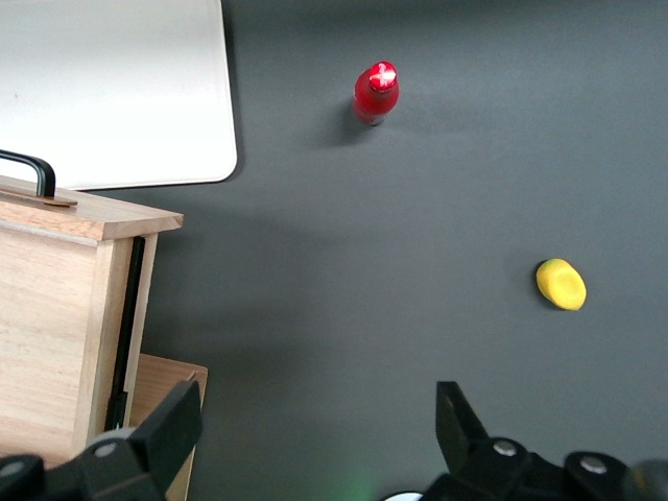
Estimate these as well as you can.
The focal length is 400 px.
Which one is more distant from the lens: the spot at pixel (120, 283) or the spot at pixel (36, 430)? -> spot at pixel (36, 430)
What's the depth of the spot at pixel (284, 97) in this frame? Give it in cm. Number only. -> 57
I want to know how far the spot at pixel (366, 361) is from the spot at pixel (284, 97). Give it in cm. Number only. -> 42
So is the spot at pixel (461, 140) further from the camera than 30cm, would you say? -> yes
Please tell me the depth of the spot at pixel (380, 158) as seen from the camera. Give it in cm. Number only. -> 58
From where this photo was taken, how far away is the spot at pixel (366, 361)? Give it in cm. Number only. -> 64
